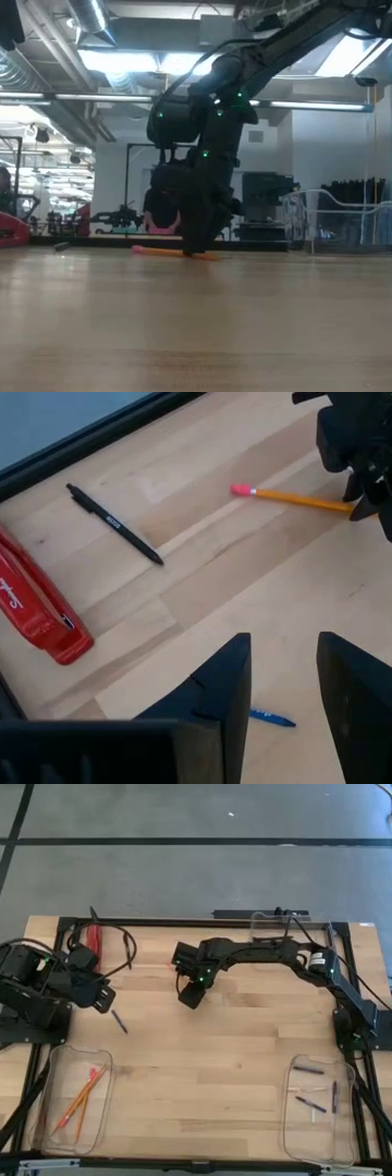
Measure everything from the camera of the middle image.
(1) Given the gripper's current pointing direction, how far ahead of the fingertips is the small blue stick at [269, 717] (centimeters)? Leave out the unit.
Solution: 18.6
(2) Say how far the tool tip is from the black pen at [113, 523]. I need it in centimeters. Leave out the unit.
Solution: 33.6
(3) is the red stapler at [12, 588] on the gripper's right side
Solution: Nope
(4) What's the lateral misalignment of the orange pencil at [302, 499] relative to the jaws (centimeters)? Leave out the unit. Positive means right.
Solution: 5.0
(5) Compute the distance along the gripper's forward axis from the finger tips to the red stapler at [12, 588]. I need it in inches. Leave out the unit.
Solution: 7.6
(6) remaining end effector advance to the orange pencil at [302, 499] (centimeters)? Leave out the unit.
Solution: 33.3
